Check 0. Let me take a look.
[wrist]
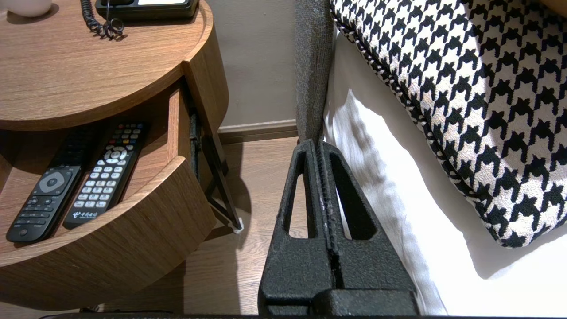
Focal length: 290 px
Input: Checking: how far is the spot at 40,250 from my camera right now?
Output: 225 mm
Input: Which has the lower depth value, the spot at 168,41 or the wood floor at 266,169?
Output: the spot at 168,41
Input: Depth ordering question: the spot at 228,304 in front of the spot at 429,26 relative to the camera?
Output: no
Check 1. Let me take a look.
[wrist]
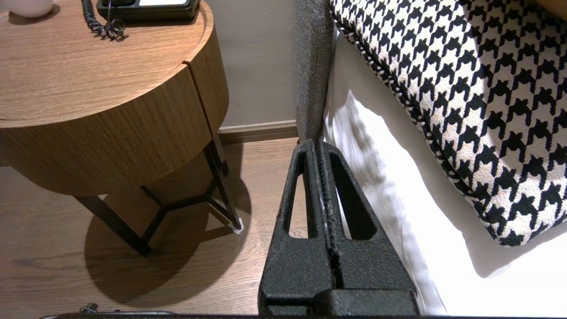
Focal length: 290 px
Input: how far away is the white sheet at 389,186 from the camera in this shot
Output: 291 mm
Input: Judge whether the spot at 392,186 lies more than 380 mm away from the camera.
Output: no
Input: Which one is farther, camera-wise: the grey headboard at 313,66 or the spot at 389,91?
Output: the grey headboard at 313,66
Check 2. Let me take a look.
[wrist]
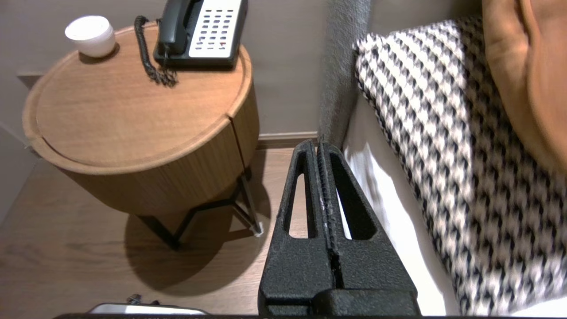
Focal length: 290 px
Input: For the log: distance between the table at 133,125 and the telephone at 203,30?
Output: 221 mm
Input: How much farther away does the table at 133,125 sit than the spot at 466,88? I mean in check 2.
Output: 164 mm
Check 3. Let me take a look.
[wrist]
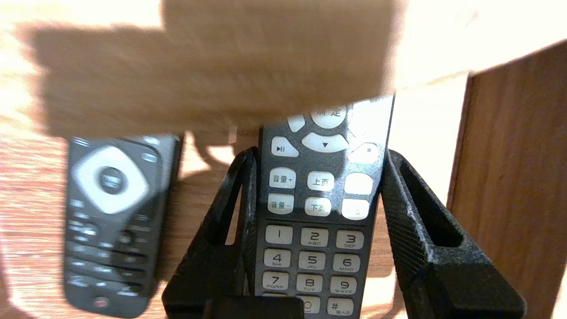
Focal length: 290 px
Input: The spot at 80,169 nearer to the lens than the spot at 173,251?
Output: yes
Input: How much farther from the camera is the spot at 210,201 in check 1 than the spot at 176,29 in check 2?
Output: 368 mm
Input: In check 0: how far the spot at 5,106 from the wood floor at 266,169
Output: 715 mm
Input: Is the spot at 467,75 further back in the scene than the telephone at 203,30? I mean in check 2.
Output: no
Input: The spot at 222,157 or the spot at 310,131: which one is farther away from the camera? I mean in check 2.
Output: the spot at 310,131
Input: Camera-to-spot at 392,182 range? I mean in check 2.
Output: 384 mm
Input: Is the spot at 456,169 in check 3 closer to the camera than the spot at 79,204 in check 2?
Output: yes
